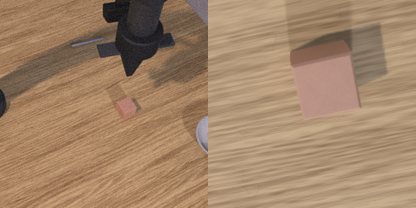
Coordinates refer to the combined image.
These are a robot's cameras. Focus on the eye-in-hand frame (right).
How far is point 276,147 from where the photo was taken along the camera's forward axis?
23.7 centimetres

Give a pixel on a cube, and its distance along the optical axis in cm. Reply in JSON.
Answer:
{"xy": [325, 79], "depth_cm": 19.1}

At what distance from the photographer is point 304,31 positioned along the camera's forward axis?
0.696 ft

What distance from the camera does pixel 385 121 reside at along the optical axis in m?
0.235

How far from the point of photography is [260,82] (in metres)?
0.221

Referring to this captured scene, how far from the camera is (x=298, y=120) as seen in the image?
9.10 inches

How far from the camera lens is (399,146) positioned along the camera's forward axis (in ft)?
0.793
